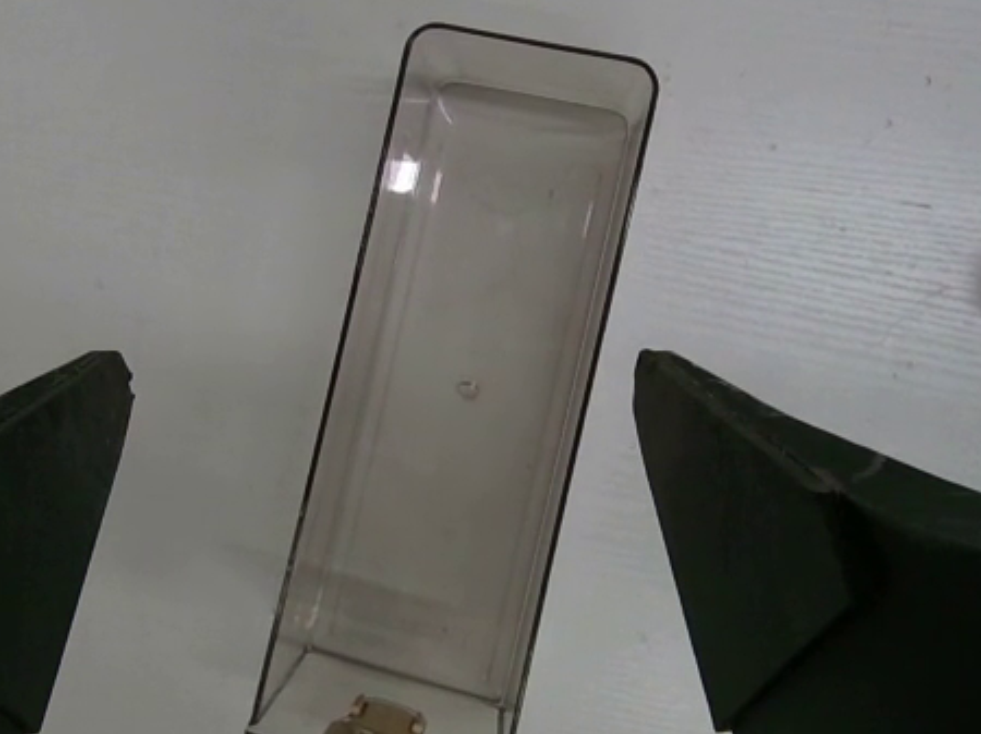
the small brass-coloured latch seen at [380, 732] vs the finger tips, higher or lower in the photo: lower
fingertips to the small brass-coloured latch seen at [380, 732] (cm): 18.4
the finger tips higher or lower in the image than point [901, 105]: lower
